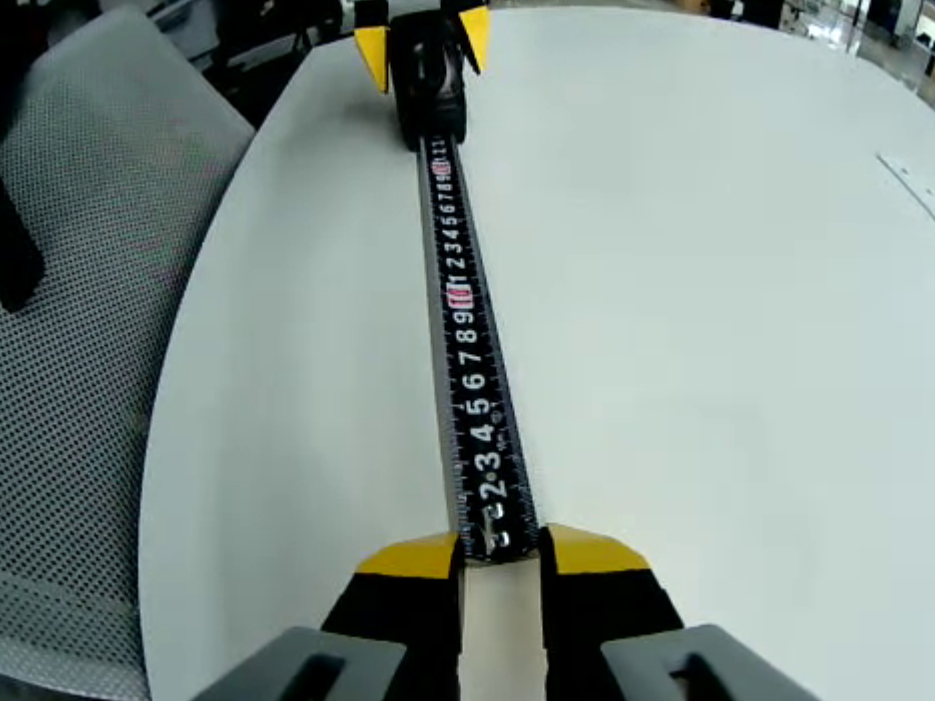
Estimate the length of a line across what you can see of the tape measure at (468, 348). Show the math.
Actual size ≈ 2.3 cm
Edge pixels: (436, 355), (497, 342)
Size in pixels = √((497 − 436)² + (355 − 342)²) = 62 px
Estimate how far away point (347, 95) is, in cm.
33.7
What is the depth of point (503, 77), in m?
0.33
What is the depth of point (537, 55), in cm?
36.0
